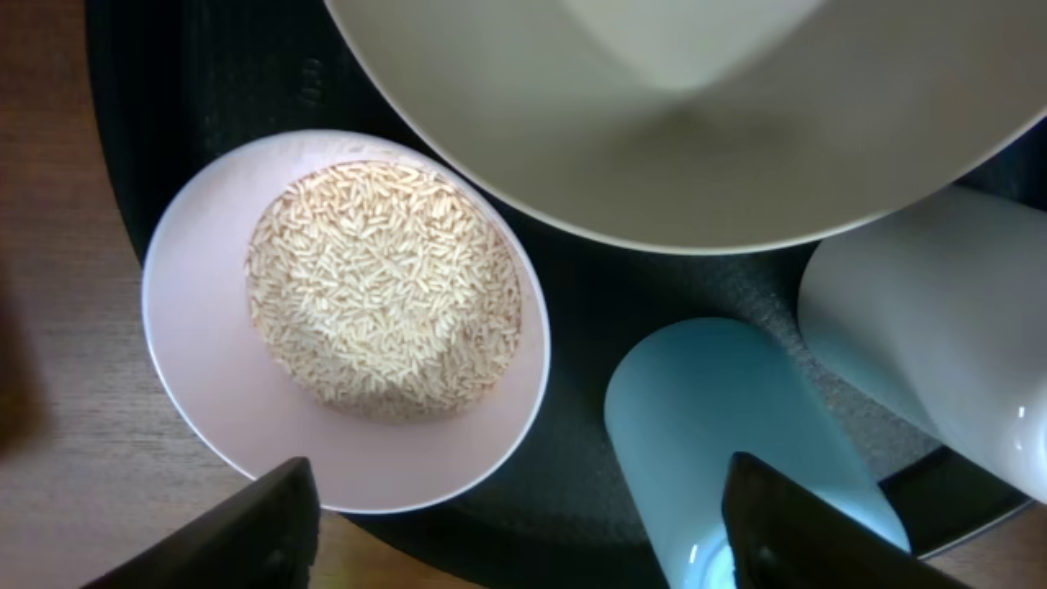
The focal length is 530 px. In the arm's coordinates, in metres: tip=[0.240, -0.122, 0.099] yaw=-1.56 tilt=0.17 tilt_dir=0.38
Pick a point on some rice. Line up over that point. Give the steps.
Rice: pixel (383, 287)
Going straight down, the gripper lands at: (536, 344)
Gap right in the picture ≈ -0.053 m
Gap up in the picture ≈ 0.011 m
Picture right, in the arm's axes = (cos(yaw), sin(yaw)) = (cos(-1.56), sin(-1.56)) = (0.011, -1.000)
Picture up, in the arm's axes = (-sin(yaw), cos(yaw)) = (1.000, 0.011)
Move = gap right · picture right + gap up · picture up = -0.053 · (0.011, -1.000) + 0.011 · (1.000, 0.011) = (0.010, 0.053) m
Target = tip + move = (0.240, -0.122) + (0.010, 0.053) = (0.250, -0.069) m
Length of the move = √(0.010² + 0.053²) = 0.054 m
Lined up before the move (within 0.02 m)? 0.054 ≥ 0.02, so no
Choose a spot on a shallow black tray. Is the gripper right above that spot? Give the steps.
Shallow black tray: pixel (220, 72)
Going straight down, the gripper lands at: (536, 344)
Gap right in the picture ≈ -0.110 m
Gap up in the picture ≈ 0.079 m
Picture right, in the arm's axes = (cos(yaw), sin(yaw)) = (cos(-1.56), sin(-1.56)) = (0.011, -1.000)
Picture up, in the arm's axes = (-sin(yaw), cos(yaw)) = (1.000, 0.011)
Move = gap right · picture right + gap up · picture up = -0.110 · (0.011, -1.000) + 0.079 · (1.000, 0.011) = (0.078, 0.111) m
Target = tip + move = (0.240, -0.122) + (0.078, 0.111) = (0.318, -0.011) m
Length of the move = √(0.078² + 0.111²) = 0.136 m
Lined up (within 0.02 m)? 0.136 ≥ 0.02, so no
